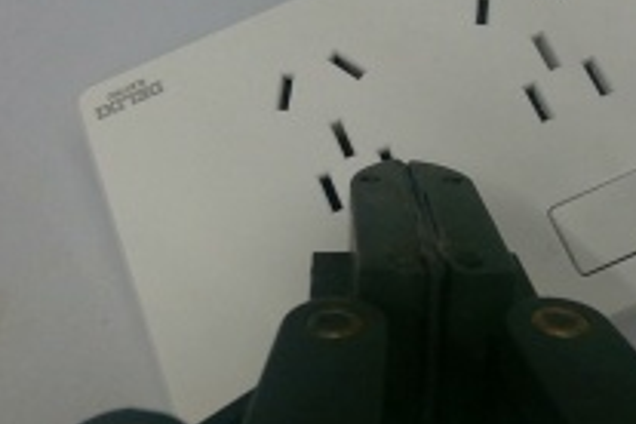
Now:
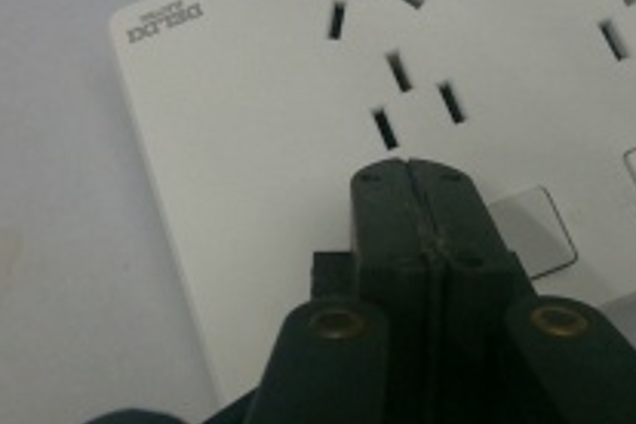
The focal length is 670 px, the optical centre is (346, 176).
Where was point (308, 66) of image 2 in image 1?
[261, 135]
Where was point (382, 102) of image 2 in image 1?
[327, 168]
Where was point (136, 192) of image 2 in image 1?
[112, 251]
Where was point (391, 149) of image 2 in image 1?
[337, 211]
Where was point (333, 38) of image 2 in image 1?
[282, 109]
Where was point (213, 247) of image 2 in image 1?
[176, 307]
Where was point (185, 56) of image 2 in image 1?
[149, 130]
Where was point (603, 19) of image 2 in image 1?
[528, 84]
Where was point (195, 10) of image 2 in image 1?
[156, 87]
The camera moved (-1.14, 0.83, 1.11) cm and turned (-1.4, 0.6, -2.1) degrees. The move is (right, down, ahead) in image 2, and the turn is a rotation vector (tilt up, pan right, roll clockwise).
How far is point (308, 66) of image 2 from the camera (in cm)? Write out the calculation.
Match in image 1: (261, 135)
Lens distortion: small
With the camera's turn undone = (261, 135) rotated by (1.4, -0.6, 2.1) degrees = (256, 115)
Parallax in x = 256 - 308 = -52 px
Pixels from centre = 256 - 346 = -90 px
Depth = (focal length × move right - pixels from centre × move ahead) / parallax = (670 × (-1.14) - (-90) × 1.11) / (-52) = (-763.8 - (-99.9)) / (-52) = -663.9 / (-52) = 12.8 cm
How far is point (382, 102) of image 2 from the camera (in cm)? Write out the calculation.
Match in image 1: (327, 168)
Lens distortion: small
With the camera's turn undone = (327, 168) rotated by (1.4, -0.6, 2.1) degrees = (321, 151)
Parallax in x = 321 - 382 = -61 px
Pixels from centre = 321 - 346 = -25 px
Depth = (focal length × move right - pixels from centre × move ahead) / parallax = (670 × (-1.14) - (-25) × 1.11) / (-61) = (-763.8 - (-27.75)) / (-61) = -736.05 / (-61) = 12.1 cm
